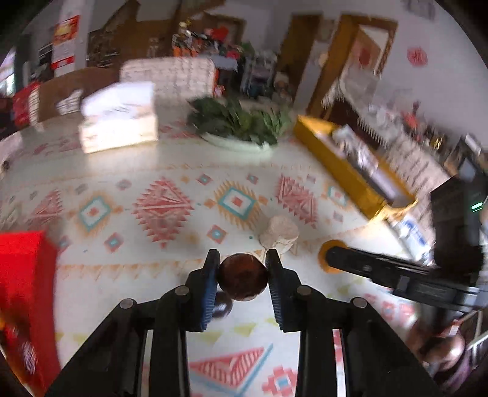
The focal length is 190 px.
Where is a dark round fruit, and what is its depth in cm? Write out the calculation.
Location: (241, 274)
Opposite edges: (226, 293), (258, 259)
Size in the image = sqrt((258 - 226)**2 + (293 - 259)**2) = 47 px
True size ~ 2.7 cm
Distance = focal length * true size / size in the image = 190 * 2.7 / 47 = 10.9 cm
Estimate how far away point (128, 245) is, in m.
0.161
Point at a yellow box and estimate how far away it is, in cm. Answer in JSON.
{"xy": [371, 204], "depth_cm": 26.0}
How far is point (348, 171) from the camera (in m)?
0.299
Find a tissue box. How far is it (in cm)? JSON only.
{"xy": [105, 134], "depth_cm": 22.8}
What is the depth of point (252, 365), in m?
0.112
